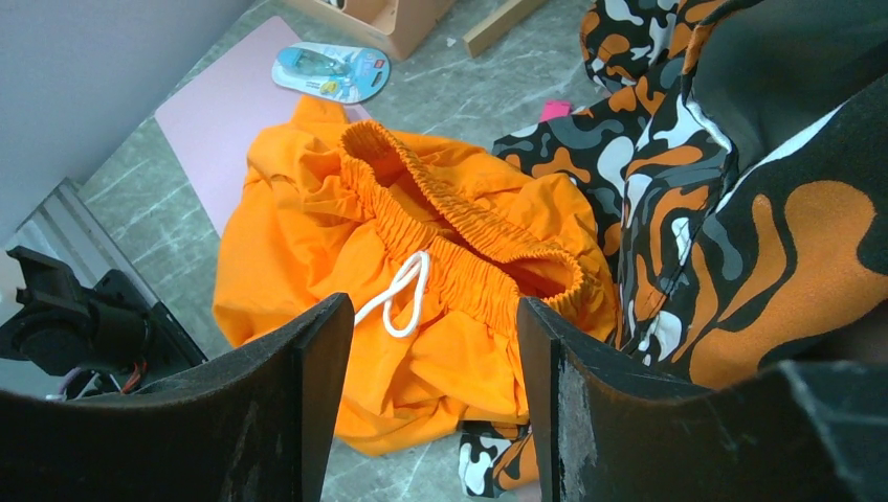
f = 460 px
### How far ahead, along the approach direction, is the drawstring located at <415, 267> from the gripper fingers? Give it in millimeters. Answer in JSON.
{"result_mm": 121}

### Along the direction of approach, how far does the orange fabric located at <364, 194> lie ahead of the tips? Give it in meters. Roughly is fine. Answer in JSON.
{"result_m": 0.20}

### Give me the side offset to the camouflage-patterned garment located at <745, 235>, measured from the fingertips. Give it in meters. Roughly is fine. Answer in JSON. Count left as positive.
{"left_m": -0.09}

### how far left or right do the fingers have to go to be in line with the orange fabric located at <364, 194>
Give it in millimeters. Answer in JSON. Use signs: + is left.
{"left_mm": 68}

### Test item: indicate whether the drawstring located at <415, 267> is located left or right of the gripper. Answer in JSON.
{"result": "left"}

